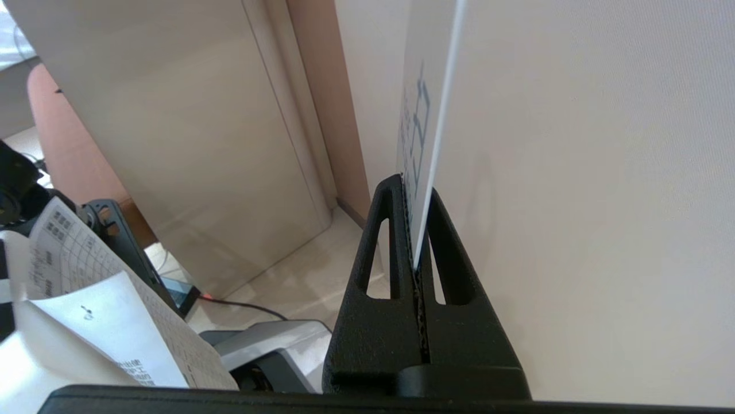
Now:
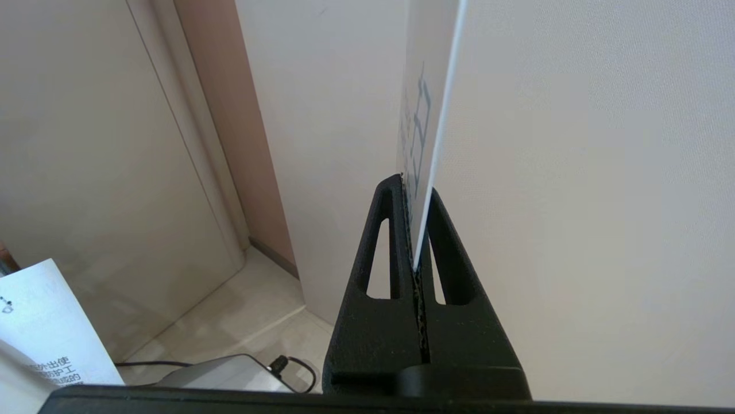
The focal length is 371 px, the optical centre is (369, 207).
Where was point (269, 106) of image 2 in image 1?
[358, 79]
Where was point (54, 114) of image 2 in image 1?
[166, 79]
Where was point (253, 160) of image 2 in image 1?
[343, 125]
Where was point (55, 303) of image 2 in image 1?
[128, 312]
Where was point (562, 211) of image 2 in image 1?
[706, 250]
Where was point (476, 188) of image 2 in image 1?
[587, 202]
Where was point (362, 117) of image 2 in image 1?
[457, 102]
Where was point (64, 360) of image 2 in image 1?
[136, 362]
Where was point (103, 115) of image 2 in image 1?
[206, 80]
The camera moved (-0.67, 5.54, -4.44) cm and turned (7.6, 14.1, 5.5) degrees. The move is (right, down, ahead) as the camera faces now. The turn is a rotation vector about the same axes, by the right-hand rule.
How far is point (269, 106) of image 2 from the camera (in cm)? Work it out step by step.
In image 1: (358, 79)
Lens distortion: small
With the camera's turn undone = (358, 79) rotated by (-7.6, -14.1, -5.5) degrees = (256, 134)
Disparity in y = 134 − 106 = 28 px
Pixels from centre = 134 − 207 = -73 px
Depth = (focal length × move down − pixels from centre × move ahead) ÷ disparity = (371 × 5.54 − (-73) × (-4.44)) ÷ 28 = (2055.34 − 324.12) ÷ 28 = 1731.22 ÷ 28 = 61.8 cm
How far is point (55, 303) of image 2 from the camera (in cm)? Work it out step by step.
In image 1: (128, 312)
Lens distortion: small
With the camera's turn undone = (128, 312) rotated by (-7.6, -14.1, -5.5) degrees = (-34, 436)
Disparity in y = 436 − 303 = 133 px
Pixels from centre = 436 − 207 = 229 px
Depth = (focal length × move down − pixels from centre × move ahead) ÷ disparity = (371 × 5.54 − 229 × (-4.44)) ÷ 133 = (2055.34 − (-1016.76)) ÷ 133 = 3072.1 ÷ 133 = 23.1 cm
